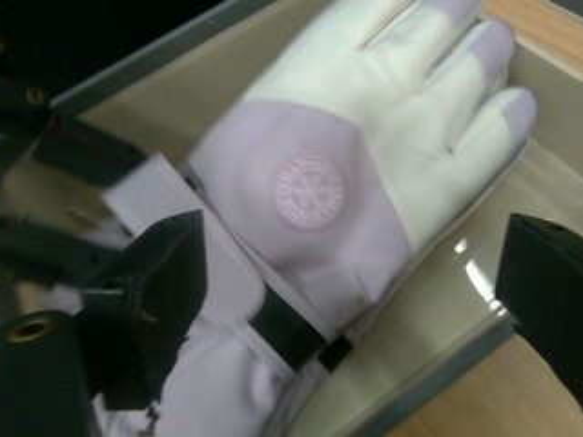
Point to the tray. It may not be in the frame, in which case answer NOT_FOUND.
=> (472, 264)
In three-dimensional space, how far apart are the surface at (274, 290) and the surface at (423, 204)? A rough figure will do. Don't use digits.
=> sixty-nine millimetres
